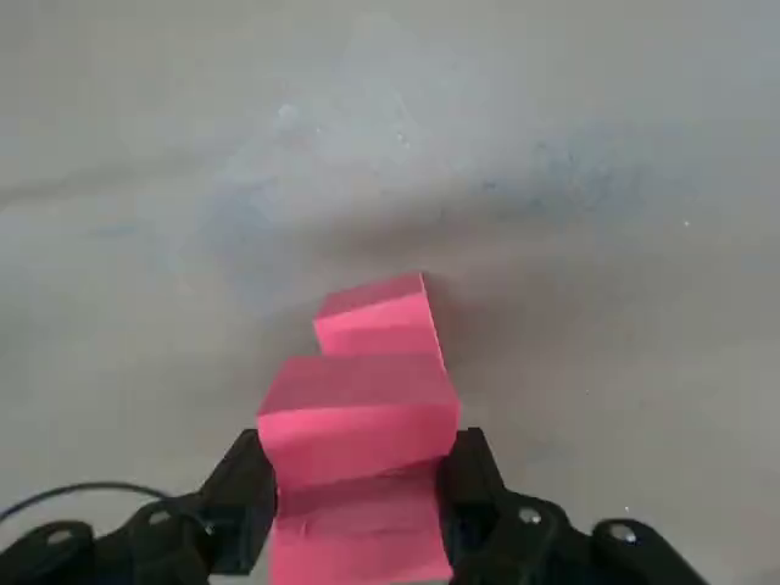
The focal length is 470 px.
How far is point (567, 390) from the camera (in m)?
0.32
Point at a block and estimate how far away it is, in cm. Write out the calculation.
Pixel: (378, 317)
Opposite edges: (321, 344), (432, 317)
Span in the image = √((432 − 321)² + (344 − 317)²) = 114 px
Actual span ≈ 6.0 cm
Depth = focal length × actual span ÷ span in the image = 470 × 6.0 ÷ 114 = 24.7 cm
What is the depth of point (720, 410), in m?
0.33
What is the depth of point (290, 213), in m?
0.29
